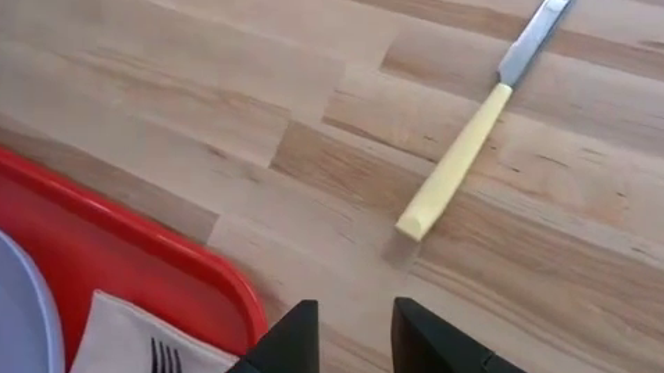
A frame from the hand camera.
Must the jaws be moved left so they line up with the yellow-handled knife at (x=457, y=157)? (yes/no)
no
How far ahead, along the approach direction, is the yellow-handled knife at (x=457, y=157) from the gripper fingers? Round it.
18 centimeters
